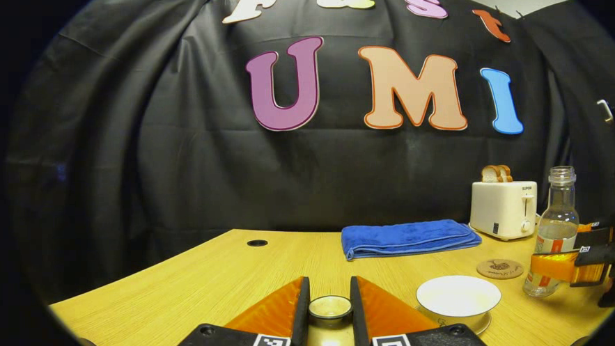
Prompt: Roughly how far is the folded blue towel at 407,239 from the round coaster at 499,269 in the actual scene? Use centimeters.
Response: 24.7 centimetres

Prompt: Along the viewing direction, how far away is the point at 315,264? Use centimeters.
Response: 39.2 centimetres

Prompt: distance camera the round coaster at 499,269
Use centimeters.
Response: 22.9 centimetres

